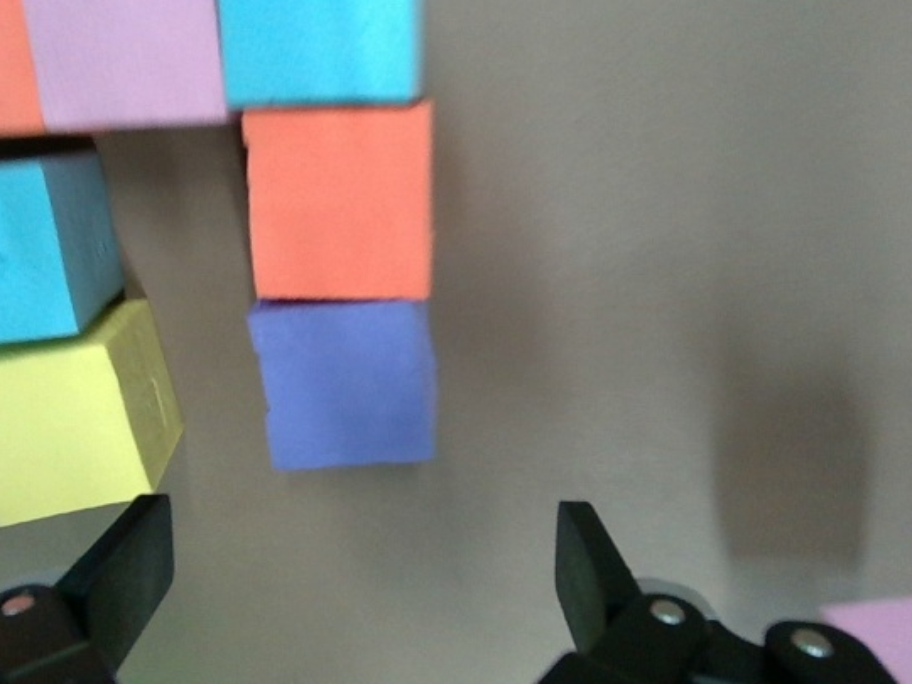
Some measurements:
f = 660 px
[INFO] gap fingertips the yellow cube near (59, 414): 133 millimeters.
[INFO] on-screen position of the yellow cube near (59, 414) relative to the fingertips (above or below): Above.
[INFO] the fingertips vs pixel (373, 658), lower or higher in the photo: Higher.
